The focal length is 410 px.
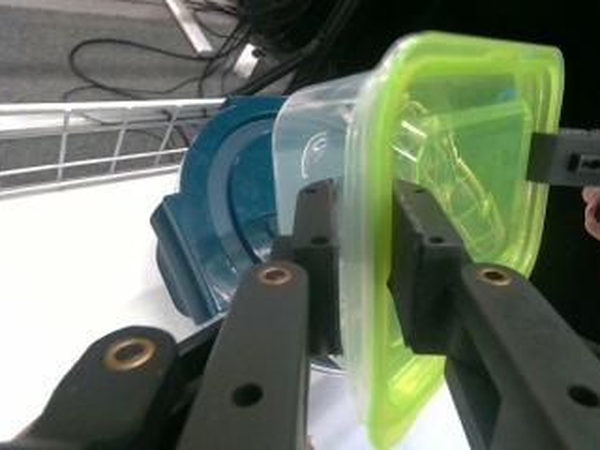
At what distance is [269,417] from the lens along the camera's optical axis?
0.049 metres

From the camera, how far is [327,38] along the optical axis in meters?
1.225

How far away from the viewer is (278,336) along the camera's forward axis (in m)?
0.062

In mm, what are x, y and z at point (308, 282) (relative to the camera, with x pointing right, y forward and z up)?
(2, 76, -11)

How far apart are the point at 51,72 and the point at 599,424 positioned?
1.378m

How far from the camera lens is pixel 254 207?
0.174 m

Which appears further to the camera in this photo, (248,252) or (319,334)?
(248,252)

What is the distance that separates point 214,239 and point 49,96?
117.9 cm

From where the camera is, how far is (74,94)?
114.6 cm

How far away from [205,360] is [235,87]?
150.5 cm

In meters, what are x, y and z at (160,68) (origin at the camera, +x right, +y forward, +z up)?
(-0.445, 1.344, 0.503)

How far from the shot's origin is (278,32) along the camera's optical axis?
1.463 m

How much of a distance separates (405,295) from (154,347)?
5.2 cm

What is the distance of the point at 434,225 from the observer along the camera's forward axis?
0.086 m

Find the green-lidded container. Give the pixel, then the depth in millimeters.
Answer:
(460,120), 172 millimeters

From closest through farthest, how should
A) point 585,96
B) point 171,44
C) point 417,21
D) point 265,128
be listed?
1. point 265,128
2. point 585,96
3. point 417,21
4. point 171,44

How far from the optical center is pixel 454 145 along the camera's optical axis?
176 mm

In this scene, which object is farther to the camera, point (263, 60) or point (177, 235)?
point (263, 60)
